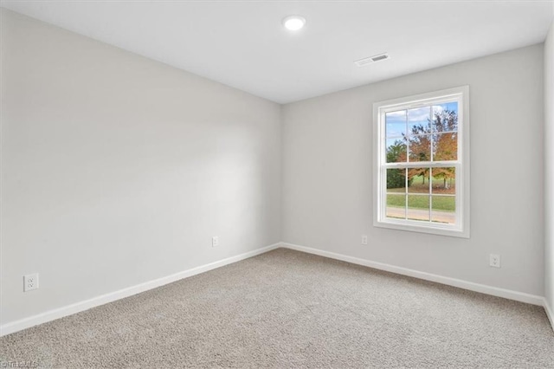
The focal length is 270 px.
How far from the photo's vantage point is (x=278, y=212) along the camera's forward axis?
455cm

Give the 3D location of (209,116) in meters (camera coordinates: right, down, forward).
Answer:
(-0.86, -0.88, 3.47)

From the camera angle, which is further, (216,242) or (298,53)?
(216,242)

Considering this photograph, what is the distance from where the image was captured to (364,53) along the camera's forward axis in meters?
2.72

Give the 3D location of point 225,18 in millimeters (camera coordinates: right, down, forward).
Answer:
(-410, -1320, 2145)

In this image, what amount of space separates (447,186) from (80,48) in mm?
3935

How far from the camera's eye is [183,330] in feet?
6.86

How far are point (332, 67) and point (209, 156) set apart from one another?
1836 millimetres

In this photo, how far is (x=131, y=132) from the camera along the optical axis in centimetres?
272

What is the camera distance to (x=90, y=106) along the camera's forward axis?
2441 millimetres

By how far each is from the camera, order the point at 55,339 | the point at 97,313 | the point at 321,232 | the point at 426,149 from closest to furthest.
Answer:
the point at 55,339, the point at 97,313, the point at 426,149, the point at 321,232

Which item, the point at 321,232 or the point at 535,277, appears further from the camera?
the point at 321,232

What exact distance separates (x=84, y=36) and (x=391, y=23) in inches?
105

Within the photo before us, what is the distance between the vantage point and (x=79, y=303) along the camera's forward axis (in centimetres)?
237

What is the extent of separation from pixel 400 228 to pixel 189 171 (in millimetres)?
2674

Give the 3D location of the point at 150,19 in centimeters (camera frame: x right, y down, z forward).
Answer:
(-102, -133, 217)

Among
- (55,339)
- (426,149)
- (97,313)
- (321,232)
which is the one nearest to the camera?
(55,339)

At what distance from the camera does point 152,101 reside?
2889 millimetres

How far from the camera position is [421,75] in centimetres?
317

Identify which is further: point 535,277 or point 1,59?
point 535,277

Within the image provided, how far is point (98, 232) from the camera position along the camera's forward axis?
2.50 meters

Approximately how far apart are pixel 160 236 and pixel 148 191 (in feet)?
1.70

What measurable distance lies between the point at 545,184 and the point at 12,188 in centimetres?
443
